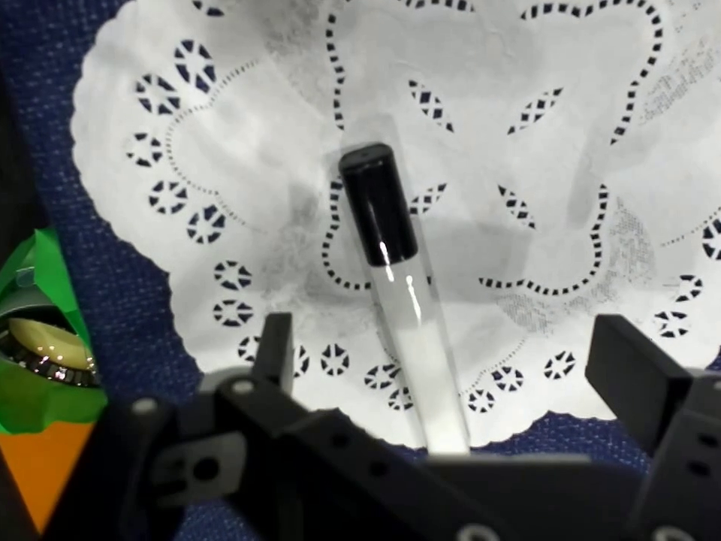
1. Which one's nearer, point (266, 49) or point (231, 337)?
point (266, 49)
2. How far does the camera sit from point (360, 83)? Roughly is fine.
16 cm
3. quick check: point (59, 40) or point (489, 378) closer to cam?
point (59, 40)
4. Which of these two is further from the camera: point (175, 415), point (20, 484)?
point (20, 484)
